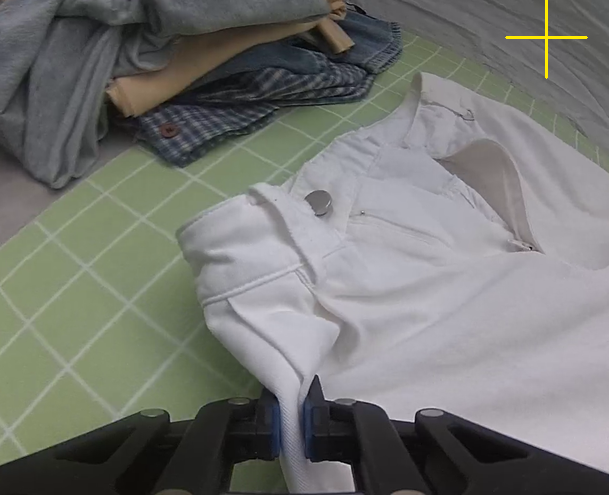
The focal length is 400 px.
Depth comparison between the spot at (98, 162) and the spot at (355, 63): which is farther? the spot at (355, 63)
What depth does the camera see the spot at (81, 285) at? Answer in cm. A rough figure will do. 20 centimetres
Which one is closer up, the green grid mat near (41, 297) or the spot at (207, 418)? the spot at (207, 418)
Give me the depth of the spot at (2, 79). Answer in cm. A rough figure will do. 20 centimetres
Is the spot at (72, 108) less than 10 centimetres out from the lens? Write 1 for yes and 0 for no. 0
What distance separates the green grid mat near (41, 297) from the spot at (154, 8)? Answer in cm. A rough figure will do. 20 centimetres
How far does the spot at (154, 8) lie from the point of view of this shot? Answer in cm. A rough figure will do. 23 centimetres
